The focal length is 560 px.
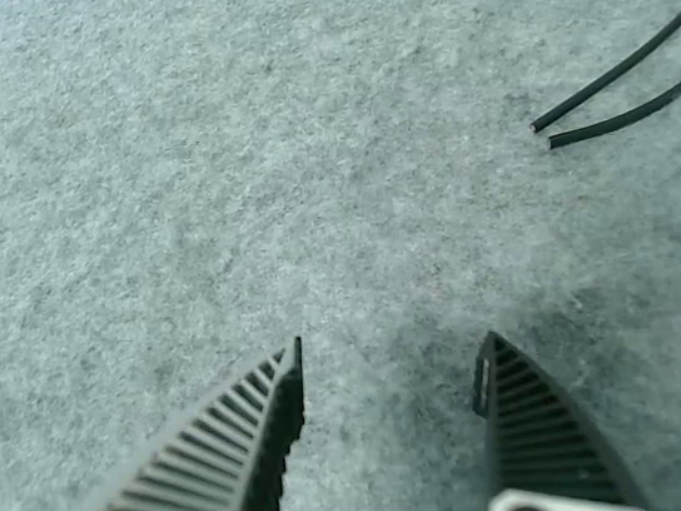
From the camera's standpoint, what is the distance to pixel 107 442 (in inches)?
7.78

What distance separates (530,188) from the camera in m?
0.190

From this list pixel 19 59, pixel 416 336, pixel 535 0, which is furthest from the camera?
pixel 19 59

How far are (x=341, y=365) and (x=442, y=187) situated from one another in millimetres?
72

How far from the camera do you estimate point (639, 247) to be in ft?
0.560

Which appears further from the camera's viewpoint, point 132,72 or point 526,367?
point 132,72

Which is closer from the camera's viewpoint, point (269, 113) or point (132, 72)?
point (269, 113)

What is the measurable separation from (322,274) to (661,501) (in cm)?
12.0

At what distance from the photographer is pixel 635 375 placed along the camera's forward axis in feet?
0.512

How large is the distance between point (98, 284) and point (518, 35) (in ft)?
0.634

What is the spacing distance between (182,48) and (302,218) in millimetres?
124

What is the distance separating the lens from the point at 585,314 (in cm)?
16.7

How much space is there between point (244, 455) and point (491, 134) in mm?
153

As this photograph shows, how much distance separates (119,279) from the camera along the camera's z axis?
0.226 metres

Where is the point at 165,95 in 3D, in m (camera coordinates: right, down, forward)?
(-0.081, -0.074, 0.265)

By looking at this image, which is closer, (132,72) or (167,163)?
(167,163)

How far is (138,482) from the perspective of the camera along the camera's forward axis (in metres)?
0.088

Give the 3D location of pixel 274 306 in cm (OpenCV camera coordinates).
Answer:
(-2.3, 1.8, 20.0)

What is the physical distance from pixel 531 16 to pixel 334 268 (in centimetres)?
12.8

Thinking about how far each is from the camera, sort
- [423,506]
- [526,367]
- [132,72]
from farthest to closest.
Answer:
1. [132,72]
2. [423,506]
3. [526,367]

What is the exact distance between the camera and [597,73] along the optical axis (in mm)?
203

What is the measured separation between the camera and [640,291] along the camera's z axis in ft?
0.542

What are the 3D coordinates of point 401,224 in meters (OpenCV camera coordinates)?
(0.022, -0.011, 0.199)
